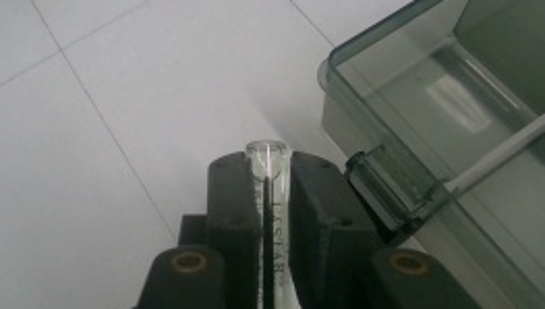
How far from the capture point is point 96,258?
15.1cm

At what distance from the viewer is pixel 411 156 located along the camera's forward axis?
0.391 ft

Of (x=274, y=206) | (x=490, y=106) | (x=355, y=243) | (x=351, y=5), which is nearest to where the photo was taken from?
(x=355, y=243)

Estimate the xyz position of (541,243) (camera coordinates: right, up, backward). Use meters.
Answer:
(0.085, -0.028, -0.150)

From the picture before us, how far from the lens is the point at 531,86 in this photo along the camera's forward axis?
167 millimetres

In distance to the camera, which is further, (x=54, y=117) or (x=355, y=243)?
(x=54, y=117)

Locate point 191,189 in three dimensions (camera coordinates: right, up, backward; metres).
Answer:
(-0.030, -0.013, -0.161)

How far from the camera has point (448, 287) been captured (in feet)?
0.22

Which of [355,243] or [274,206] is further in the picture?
[274,206]

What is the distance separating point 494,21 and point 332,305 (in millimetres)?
127

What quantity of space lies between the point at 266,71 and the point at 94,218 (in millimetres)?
86

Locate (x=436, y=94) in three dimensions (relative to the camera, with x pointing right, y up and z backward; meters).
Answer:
(0.059, 0.022, -0.173)

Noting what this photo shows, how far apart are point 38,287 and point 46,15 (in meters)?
0.12

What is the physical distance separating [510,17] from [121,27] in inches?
5.75

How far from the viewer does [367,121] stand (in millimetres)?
127

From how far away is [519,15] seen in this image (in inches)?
5.90

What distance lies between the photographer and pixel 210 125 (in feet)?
0.56

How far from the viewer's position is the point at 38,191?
161mm

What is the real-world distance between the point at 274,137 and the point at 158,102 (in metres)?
0.05

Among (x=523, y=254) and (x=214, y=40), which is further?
(x=214, y=40)

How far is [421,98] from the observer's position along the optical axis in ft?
0.56

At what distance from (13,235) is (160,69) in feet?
0.28

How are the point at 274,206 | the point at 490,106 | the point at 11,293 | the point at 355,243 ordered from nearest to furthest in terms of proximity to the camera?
the point at 355,243, the point at 274,206, the point at 11,293, the point at 490,106
